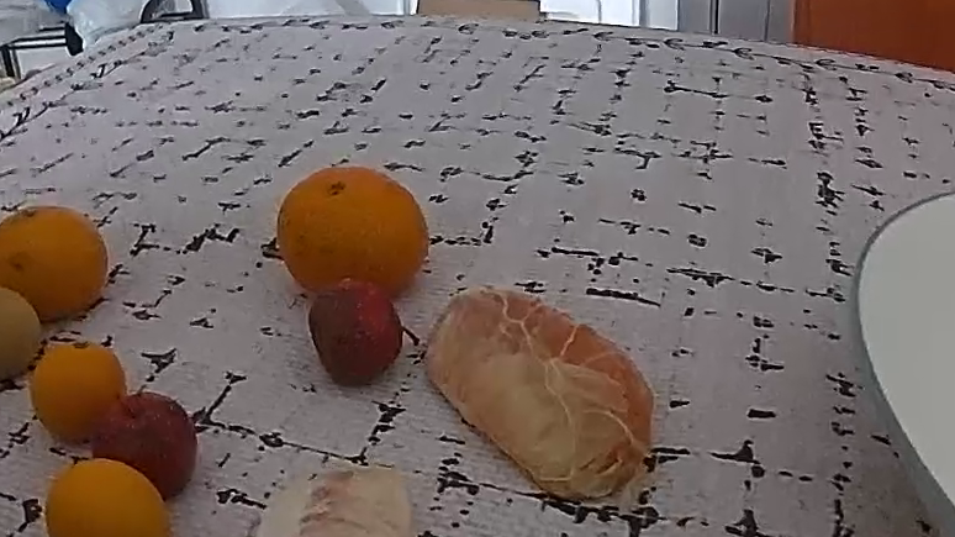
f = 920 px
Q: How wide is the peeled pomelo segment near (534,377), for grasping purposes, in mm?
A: 35mm
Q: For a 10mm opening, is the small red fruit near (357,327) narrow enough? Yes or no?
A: No
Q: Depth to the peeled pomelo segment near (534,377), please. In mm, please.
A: 204mm
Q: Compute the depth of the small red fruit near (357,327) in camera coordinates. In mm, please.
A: 225mm
